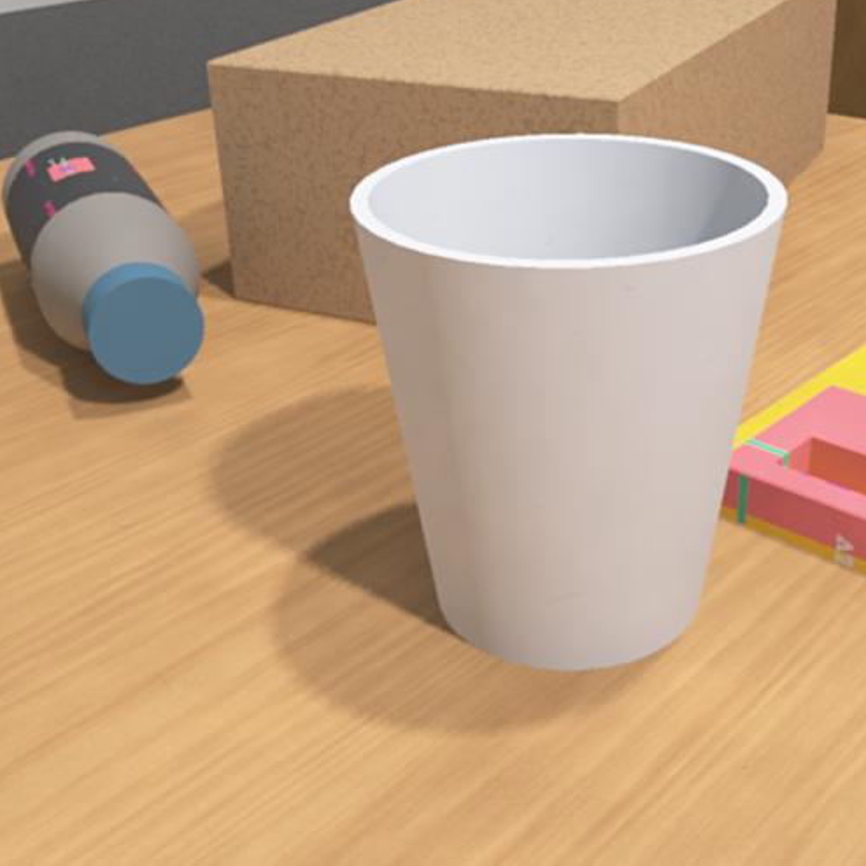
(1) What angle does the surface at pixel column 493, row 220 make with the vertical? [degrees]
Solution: 8°
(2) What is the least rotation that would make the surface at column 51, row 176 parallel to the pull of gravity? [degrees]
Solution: 66°
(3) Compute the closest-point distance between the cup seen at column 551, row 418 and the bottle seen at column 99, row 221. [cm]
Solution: 10.1 centimeters
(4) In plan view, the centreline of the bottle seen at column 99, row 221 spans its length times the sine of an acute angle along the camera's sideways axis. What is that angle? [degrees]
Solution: 21°
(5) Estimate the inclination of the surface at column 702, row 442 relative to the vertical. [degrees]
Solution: 8°
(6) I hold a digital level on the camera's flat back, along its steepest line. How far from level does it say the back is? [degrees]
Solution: 62°
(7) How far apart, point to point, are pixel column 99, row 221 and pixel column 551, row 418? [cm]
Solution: 19.6 centimeters
